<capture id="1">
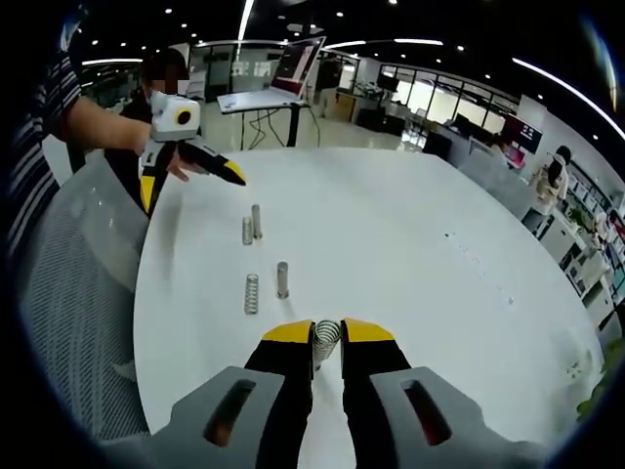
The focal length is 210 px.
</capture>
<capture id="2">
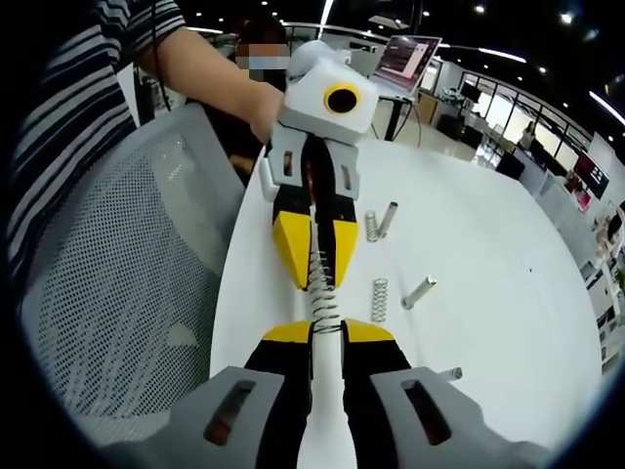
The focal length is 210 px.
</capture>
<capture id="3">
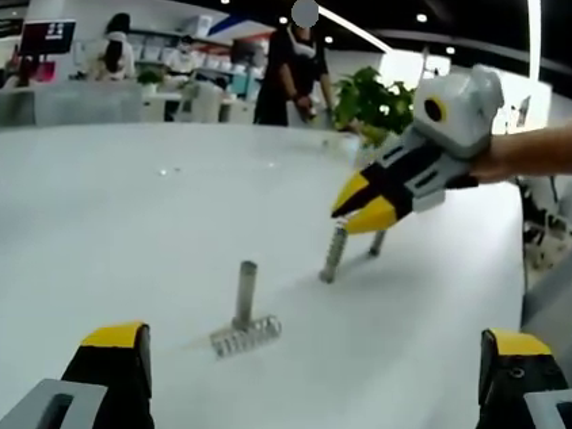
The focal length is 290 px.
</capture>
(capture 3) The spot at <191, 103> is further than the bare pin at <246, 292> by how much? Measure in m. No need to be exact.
2.4 m
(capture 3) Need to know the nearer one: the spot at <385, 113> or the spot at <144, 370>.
the spot at <144, 370>
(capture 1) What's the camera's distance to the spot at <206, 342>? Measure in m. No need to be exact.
0.2 m
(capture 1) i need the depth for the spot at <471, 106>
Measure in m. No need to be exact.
3.5 m
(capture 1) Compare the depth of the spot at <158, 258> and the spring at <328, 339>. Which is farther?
the spot at <158, 258>
